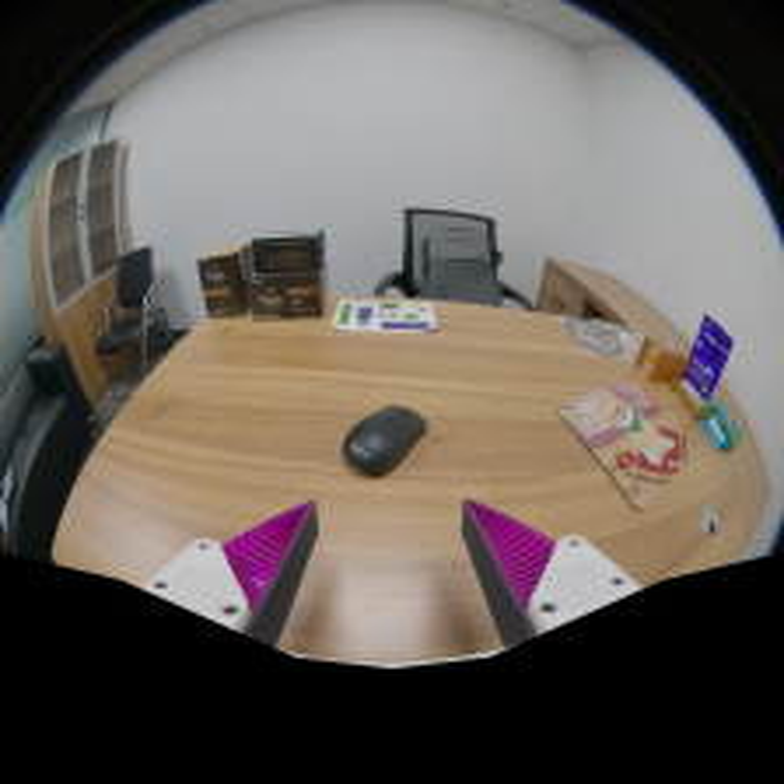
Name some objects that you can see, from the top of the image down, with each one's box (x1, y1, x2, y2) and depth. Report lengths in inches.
1. black chair: [374, 206, 532, 312]; 44.8 in
2. brown cardboard box: [196, 245, 248, 318]; 20.4 in
3. brown cardboard box: [245, 266, 326, 318]; 21.4 in
4. pink illustrated booklet: [560, 382, 682, 508]; 14.6 in
5. black computer mouse: [343, 406, 427, 476]; 12.3 in

